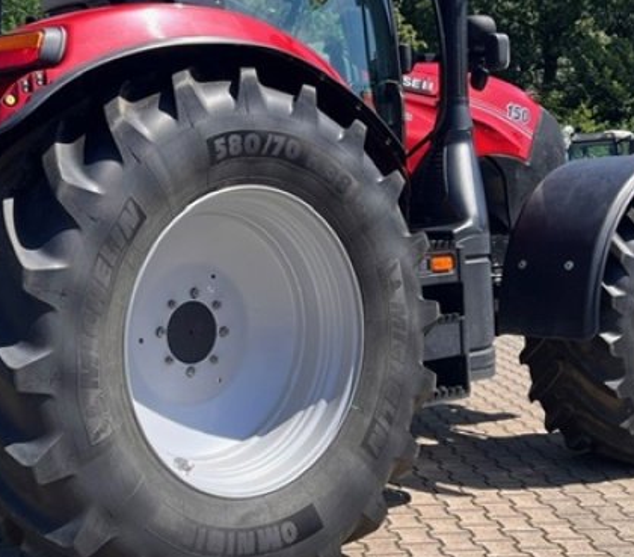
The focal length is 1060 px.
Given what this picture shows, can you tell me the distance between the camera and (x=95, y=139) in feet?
9.53

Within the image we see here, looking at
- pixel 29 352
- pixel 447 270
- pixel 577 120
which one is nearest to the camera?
pixel 29 352

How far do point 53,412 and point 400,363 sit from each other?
4.00 feet

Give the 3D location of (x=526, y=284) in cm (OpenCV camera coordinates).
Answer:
(88, 2, 457)

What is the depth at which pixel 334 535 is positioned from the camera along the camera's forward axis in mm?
3290

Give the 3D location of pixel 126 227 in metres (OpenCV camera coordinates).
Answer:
(-0.51, -0.14, 2.84)

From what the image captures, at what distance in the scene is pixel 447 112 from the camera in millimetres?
4476

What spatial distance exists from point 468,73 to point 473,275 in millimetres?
1025

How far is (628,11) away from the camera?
35045 mm

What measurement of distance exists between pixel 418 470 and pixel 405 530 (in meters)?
0.92

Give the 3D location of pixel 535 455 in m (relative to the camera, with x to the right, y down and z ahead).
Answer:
(1.03, 0.83, 5.22)

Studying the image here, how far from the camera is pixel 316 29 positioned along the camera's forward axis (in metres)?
4.12

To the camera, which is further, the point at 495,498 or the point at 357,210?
the point at 495,498

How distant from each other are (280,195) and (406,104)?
1.56 meters

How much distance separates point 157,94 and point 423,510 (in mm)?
2121

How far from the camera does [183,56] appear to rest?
10.2 feet

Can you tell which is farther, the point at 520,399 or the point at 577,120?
the point at 577,120

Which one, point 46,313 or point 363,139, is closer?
point 46,313

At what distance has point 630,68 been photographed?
33821 millimetres

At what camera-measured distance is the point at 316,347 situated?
3.54 m

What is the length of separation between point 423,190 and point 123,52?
1.89m

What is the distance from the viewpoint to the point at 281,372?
355cm

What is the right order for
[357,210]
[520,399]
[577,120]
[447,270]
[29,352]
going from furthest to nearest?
[577,120]
[520,399]
[447,270]
[357,210]
[29,352]
